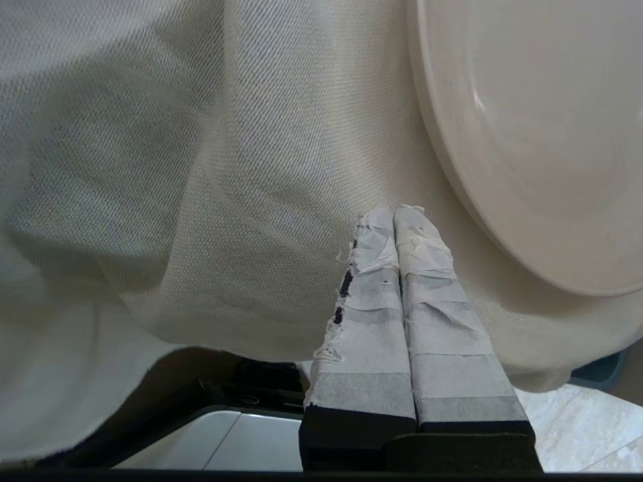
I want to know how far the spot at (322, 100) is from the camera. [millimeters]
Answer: 127
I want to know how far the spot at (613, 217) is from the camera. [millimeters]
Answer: 189
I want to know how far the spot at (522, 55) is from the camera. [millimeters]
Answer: 170
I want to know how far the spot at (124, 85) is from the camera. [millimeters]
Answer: 120
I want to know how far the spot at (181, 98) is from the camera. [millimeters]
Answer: 127
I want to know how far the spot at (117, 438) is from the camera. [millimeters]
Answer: 377
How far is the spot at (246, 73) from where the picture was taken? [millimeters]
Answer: 118
